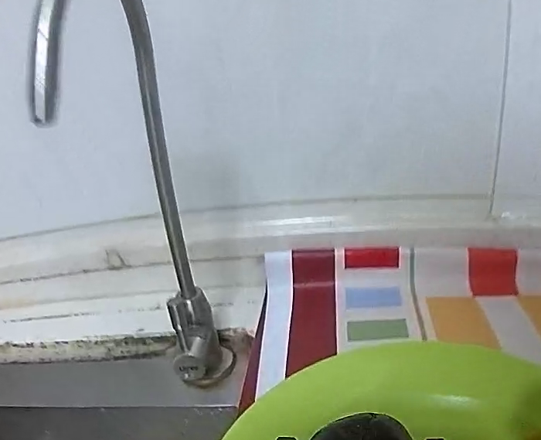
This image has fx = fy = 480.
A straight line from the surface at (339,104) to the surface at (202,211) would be 13 centimeters long.
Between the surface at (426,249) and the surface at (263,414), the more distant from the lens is the surface at (426,249).
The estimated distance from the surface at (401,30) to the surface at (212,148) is 16 centimeters.
